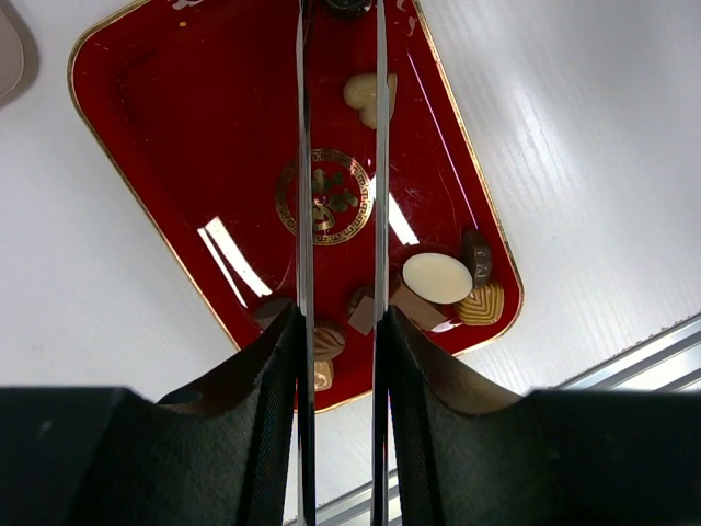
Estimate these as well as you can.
If the image is read out row by row starting from the top, is the gold emblem reached after the tan heart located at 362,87?
yes
If this photo were flipped upside down, would the gold emblem appear below the tan heart?
no
With pixel columns counted from the left edge, is the red tray located at 183,84's column minus the centre column positive or negative?
negative
From the camera's own point of view, is the red tray located at 183,84 toward its left or right?
left
